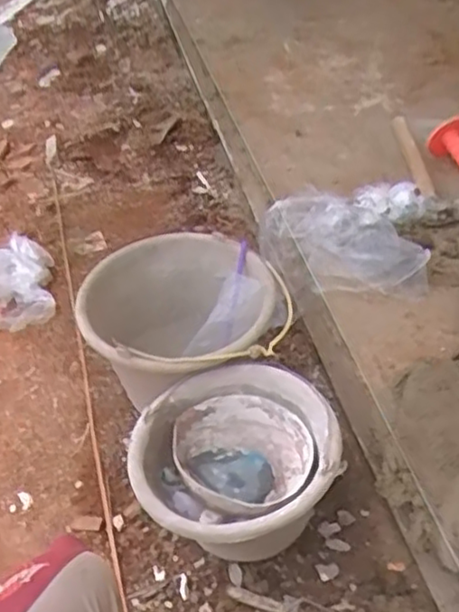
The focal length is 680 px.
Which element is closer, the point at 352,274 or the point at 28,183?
the point at 352,274

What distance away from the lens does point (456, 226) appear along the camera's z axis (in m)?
1.14

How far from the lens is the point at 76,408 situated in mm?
1098

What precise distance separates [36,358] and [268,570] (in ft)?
1.89

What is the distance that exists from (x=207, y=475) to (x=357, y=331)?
12.23 inches

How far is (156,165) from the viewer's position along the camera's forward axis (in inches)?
64.36

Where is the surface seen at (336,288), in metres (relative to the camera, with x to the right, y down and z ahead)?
(0.161, -0.024, 1.041)

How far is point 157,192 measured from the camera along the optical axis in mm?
1554

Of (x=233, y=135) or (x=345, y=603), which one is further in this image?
(x=233, y=135)

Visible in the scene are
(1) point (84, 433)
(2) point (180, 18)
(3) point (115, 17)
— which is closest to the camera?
(1) point (84, 433)

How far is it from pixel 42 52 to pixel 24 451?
1468 mm

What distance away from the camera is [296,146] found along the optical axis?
134.7cm

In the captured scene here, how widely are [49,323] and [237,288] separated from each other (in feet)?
1.38

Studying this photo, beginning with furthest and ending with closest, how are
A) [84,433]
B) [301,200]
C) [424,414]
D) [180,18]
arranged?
[180,18] > [301,200] > [84,433] > [424,414]

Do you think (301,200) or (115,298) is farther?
(301,200)

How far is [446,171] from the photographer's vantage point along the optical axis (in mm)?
1239

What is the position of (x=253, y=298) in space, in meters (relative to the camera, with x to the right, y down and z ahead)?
(0.034, -0.009, 1.000)

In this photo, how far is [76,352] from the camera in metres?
1.18

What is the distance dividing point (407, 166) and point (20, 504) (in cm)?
87.1

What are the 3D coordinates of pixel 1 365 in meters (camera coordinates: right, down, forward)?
(-0.409, 0.107, 1.200)

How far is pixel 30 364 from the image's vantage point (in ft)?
3.89

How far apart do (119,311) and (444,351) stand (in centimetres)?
49.5

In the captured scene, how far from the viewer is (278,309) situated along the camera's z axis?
3.755 ft
